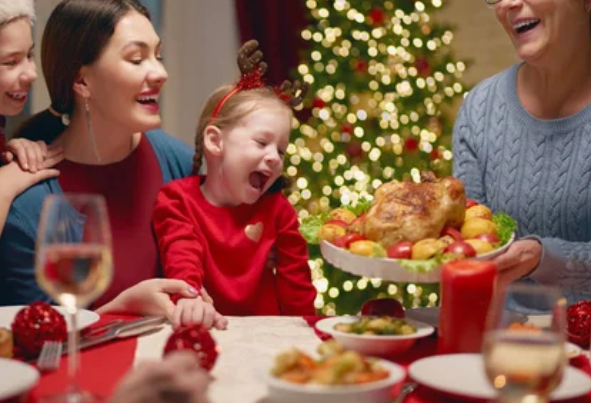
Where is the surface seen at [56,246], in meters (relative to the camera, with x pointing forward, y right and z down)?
(1.25, -0.36, 0.07)

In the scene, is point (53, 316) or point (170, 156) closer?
point (53, 316)

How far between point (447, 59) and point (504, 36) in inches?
25.2

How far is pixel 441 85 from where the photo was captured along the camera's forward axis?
5.63 metres

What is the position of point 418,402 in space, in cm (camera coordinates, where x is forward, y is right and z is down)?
(133, 20, 32)

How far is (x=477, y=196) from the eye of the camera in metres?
2.50

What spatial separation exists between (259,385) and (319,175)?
3922mm

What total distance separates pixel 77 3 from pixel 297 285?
3.45 ft

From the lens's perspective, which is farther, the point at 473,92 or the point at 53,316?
the point at 473,92

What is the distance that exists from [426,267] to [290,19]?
4.69m

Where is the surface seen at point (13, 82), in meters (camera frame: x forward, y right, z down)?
(2.39, -0.82, -0.35)

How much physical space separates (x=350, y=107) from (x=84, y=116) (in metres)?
3.15

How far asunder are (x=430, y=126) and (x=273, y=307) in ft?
11.3

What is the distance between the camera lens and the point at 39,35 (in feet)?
17.3

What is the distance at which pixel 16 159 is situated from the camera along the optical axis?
2.38 m

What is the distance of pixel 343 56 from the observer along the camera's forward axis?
17.8ft

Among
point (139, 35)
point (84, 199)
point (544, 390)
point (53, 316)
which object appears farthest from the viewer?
point (139, 35)

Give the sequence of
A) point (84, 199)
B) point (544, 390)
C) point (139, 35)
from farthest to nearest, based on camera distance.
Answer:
1. point (139, 35)
2. point (84, 199)
3. point (544, 390)

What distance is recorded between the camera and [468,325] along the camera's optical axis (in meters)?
1.57

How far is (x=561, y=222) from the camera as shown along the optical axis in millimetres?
2327

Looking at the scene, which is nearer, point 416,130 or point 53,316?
point 53,316

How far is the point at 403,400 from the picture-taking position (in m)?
1.33

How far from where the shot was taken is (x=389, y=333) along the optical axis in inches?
62.5
